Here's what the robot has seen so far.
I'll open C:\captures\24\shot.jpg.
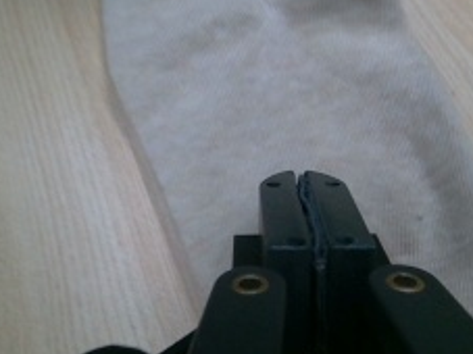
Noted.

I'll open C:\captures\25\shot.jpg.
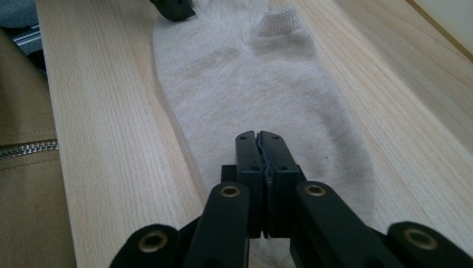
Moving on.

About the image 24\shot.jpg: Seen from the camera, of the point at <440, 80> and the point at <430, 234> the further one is the point at <440, 80>.
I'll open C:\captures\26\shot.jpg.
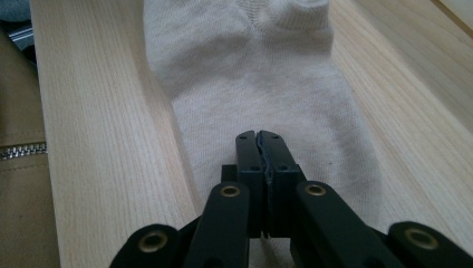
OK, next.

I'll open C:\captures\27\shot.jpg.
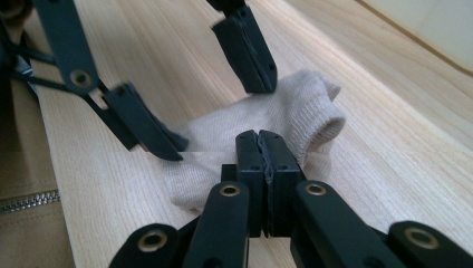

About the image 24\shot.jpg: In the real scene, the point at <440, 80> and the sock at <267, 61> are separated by 0.055 m, point to point.
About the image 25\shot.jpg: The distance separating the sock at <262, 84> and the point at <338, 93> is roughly 0.043 m.
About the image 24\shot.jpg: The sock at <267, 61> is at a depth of 0.149 m.
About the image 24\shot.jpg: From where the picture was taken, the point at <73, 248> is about 0.133 m away.
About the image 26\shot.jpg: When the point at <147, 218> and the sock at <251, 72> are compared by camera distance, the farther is the sock at <251, 72>.
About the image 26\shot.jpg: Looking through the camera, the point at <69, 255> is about 0.106 m away.
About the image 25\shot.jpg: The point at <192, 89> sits 0.148 m from the camera.
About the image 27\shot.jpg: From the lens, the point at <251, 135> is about 0.086 m away.
